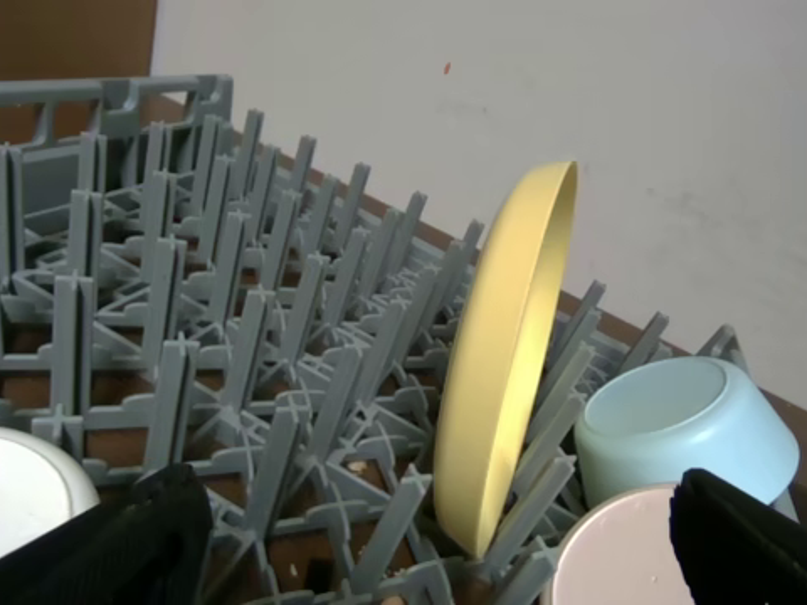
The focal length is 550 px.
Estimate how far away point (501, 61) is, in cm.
54.9
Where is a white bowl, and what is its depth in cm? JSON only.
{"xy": [680, 417], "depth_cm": 27.3}
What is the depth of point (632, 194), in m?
0.560
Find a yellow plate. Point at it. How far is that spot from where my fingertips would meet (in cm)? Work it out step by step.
Where the fingertips would meet: pixel (434, 496), depth ≈ 9.5 cm
Yellow plate: pixel (508, 318), depth ≈ 17.7 cm
Ahead = object depth - fingertip depth = 17.7 - 9.5 = 8.2 cm
Right of the fingertips ≈ 2.3 cm
Down from the fingertips ≈ -2.9 cm
Distance = √(ahead² + right² + down²) = √(8.2² + 2.3² + (-2.9)²) = 9.0 cm
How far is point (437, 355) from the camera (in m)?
0.395
